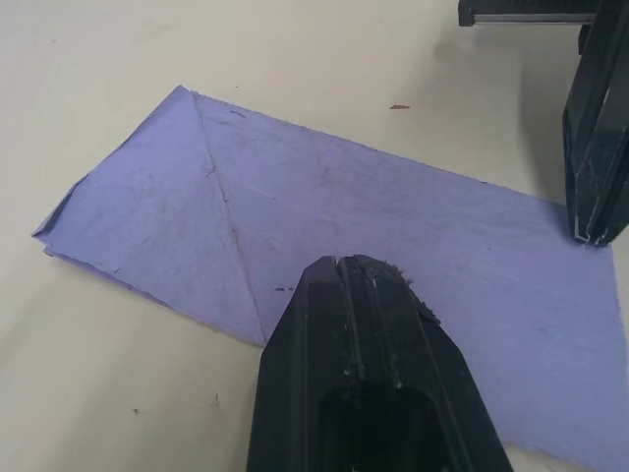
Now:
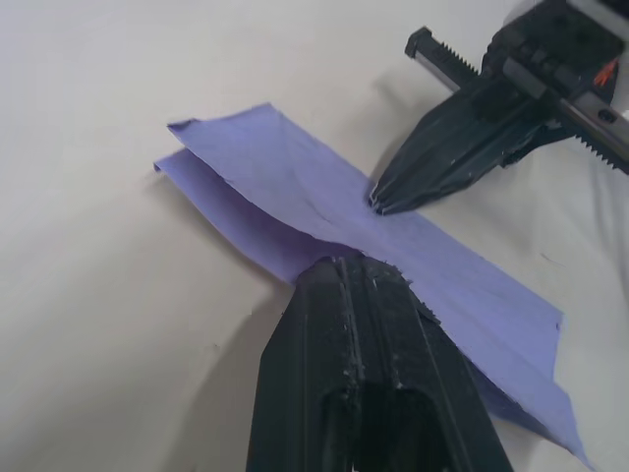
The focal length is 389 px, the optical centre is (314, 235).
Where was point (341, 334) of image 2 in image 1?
on the gripper
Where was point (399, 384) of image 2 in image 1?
on the gripper
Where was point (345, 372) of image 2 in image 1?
on the gripper
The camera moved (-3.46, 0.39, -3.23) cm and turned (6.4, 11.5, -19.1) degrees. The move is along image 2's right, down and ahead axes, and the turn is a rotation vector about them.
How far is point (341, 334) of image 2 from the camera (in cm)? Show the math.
Match in image 1: it moves with the camera, so can't triangulate
Depth: about 6.2 cm
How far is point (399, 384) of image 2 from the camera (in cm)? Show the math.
Match in image 1: it moves with the camera, so can't triangulate
Depth: about 5.6 cm
